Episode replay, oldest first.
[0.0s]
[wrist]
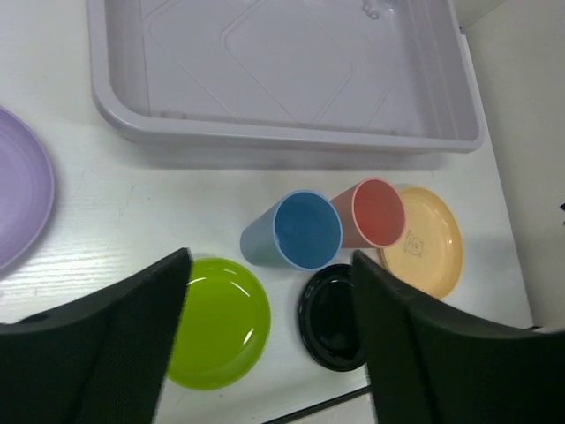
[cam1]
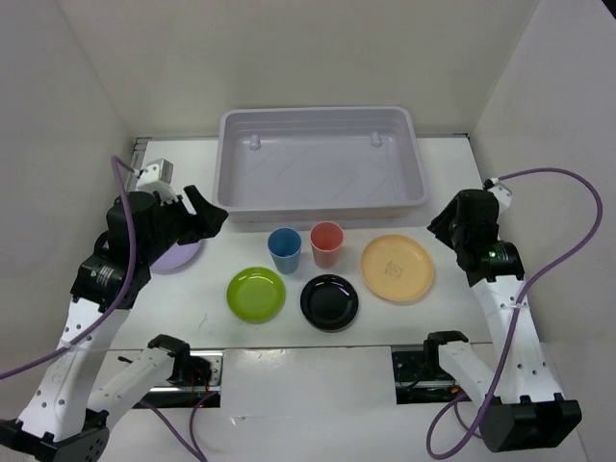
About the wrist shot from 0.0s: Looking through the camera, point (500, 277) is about 0.72 m away.
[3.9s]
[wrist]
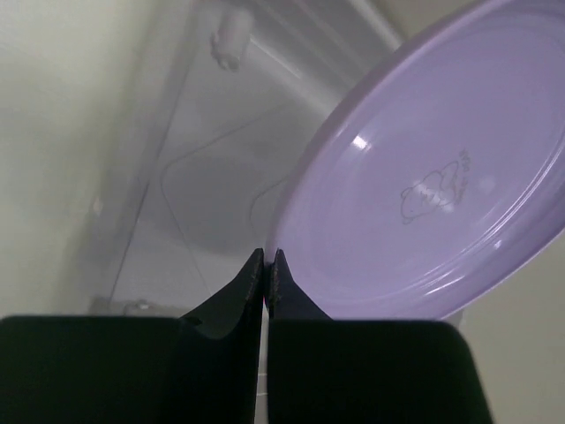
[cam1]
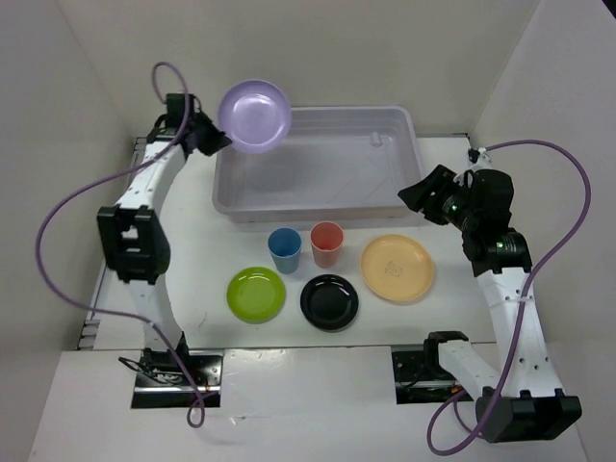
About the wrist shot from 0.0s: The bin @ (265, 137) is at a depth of 0.38 m.
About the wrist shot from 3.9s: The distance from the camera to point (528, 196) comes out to 0.21 m.
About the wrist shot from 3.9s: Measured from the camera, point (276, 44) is 0.36 m away.
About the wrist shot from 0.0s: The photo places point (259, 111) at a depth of 0.51 m.
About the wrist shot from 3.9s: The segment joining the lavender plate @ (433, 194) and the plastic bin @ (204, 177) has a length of 0.22 m.
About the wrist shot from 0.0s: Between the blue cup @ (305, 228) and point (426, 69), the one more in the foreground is the blue cup @ (305, 228).
